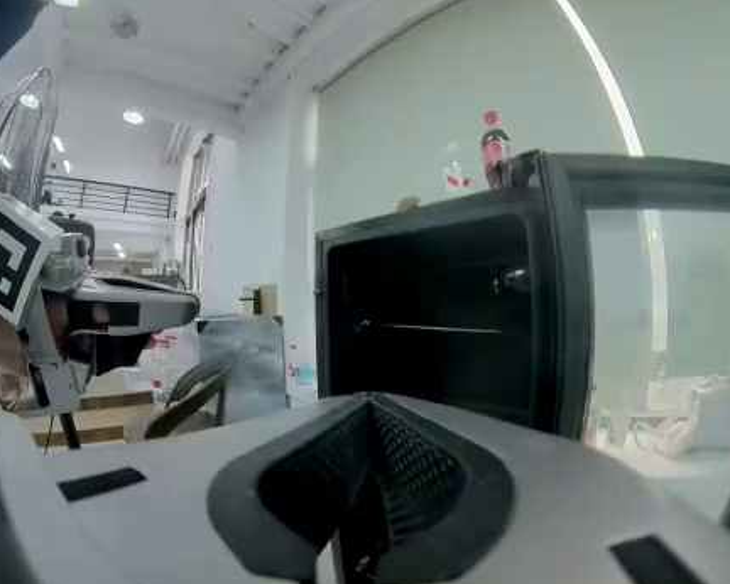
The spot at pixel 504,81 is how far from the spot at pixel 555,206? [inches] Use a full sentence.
Taking depth into account, the spot at pixel 555,206 and the spot at pixel 504,81 are 47.2 inches apart.

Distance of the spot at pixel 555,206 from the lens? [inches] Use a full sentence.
The distance between the lens and the spot at pixel 555,206 is 7.0 inches.

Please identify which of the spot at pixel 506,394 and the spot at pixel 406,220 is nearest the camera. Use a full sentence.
Of the spot at pixel 506,394 and the spot at pixel 406,220, the lower depth value goes to the spot at pixel 406,220.

